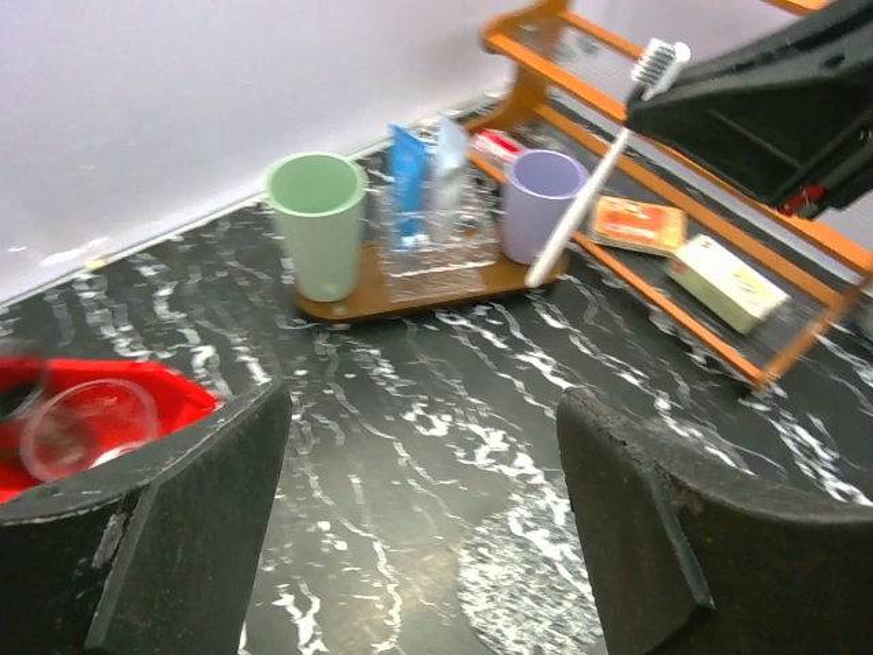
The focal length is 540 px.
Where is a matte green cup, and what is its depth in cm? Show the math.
Position in the image: (317, 190)
Opposite edges: (315, 153), (315, 300)
Span in the image = 300 - 153 = 147 px
Real span ≈ 14.2 cm
Distance from the camera = focal length · real span / span in the image = 540 · 14.2 / 147 = 52.2 cm
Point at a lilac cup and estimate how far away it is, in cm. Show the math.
Position in the image: (543, 178)
Opposite edges: (502, 244), (560, 153)
Span in the image = √((560 - 502)² + (244 - 153)²) = 108 px
Real span ≈ 10.9 cm
Distance from the camera = focal length · real span / span in the image = 540 · 10.9 / 108 = 54.5 cm
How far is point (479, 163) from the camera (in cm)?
70.4
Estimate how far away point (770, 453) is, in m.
0.503
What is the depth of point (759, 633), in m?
0.063
